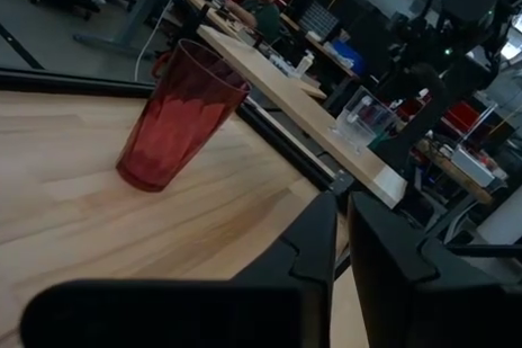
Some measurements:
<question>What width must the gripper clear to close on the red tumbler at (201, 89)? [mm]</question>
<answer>roughly 73 millimetres</answer>
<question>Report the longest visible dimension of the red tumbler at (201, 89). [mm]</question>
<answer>roughly 173 millimetres</answer>
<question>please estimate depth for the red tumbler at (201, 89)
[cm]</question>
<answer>roughly 36.2 centimetres</answer>
